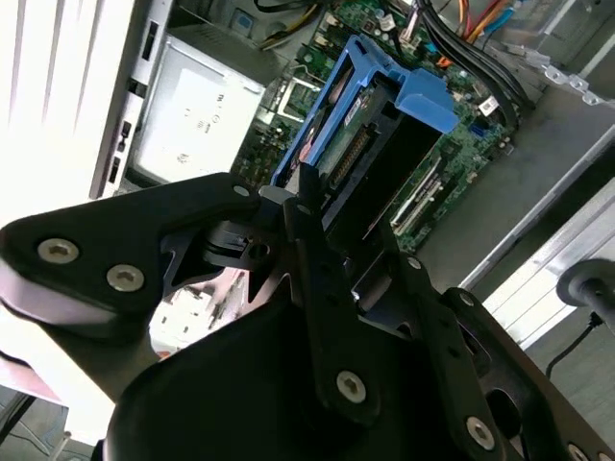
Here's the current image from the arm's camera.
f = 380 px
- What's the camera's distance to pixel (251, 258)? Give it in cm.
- It's about 11.0 cm away.
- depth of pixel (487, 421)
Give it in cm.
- 7.1 cm, roughly.
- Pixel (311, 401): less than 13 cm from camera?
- yes
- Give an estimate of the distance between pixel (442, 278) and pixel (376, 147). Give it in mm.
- Around 331 mm, point to point.
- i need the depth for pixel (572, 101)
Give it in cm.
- About 35.8 cm from the camera.
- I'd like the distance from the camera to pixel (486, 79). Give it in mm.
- It's about 332 mm away.
